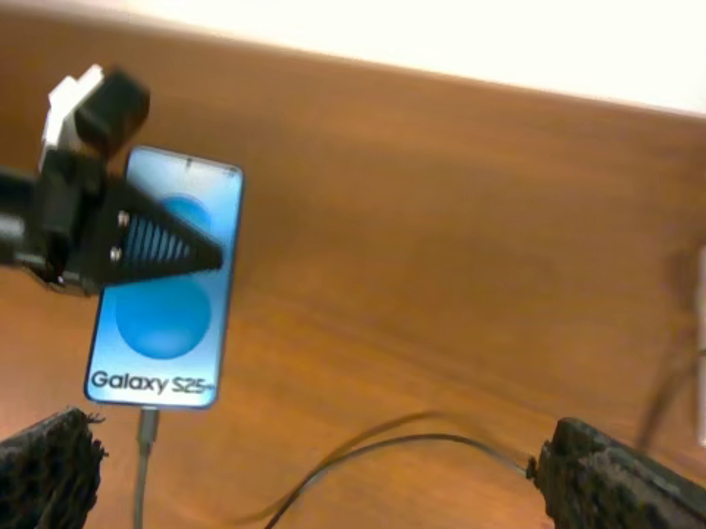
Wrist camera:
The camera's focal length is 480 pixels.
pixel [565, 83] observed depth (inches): 23.8
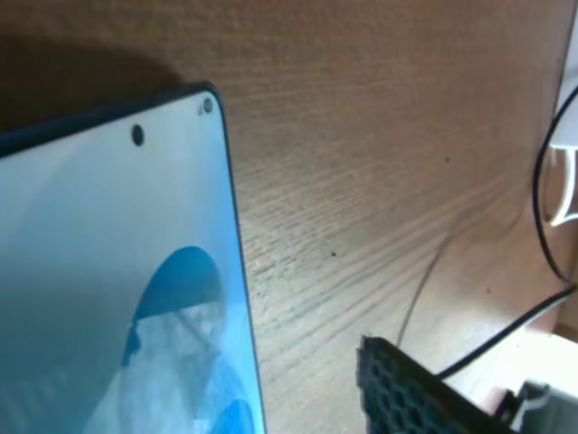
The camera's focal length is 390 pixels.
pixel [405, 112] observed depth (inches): 7.0
